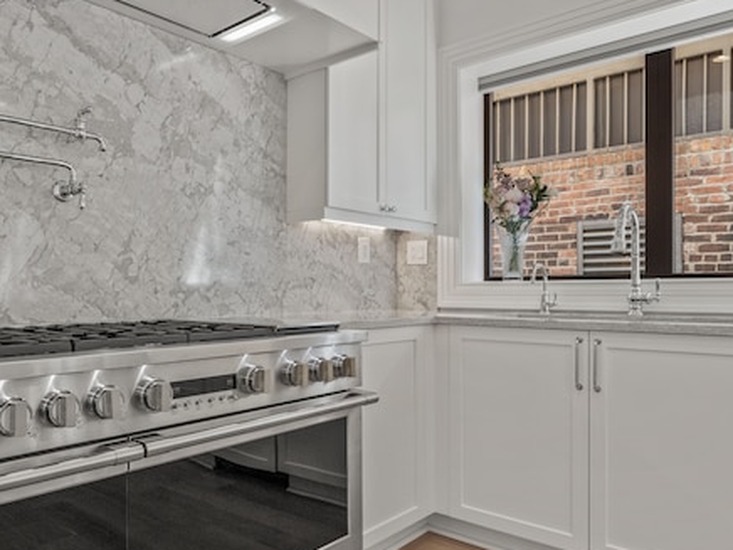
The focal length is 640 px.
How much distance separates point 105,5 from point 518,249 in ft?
6.60

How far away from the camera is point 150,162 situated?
2165 mm

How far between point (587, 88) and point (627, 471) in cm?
184

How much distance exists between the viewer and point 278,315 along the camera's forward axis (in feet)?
8.55

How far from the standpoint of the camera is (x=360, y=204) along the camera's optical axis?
2.67 metres

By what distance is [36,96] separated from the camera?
6.13 feet

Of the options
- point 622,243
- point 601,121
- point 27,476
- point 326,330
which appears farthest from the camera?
point 601,121

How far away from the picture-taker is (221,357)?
160 centimetres

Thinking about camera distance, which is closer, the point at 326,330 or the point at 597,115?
the point at 326,330

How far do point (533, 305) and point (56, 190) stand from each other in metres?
2.03

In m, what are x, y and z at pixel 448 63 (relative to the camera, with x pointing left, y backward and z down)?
(-0.39, -3.16, -1.02)

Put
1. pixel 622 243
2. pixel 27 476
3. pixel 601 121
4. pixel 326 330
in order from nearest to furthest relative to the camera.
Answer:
pixel 27 476 → pixel 326 330 → pixel 622 243 → pixel 601 121

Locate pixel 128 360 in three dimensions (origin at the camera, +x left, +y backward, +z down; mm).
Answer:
(526, -1385, 190)

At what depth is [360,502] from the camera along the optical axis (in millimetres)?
2061

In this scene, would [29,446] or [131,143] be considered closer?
[29,446]

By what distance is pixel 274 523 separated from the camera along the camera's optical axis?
1739mm

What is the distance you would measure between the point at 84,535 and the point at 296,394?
687mm

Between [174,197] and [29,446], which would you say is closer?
[29,446]

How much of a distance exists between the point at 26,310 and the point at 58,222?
281 millimetres

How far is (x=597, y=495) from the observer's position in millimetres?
2248

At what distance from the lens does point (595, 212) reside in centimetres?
314

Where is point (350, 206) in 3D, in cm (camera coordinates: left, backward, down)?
(7, -263, -28)

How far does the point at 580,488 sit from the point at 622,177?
149 centimetres
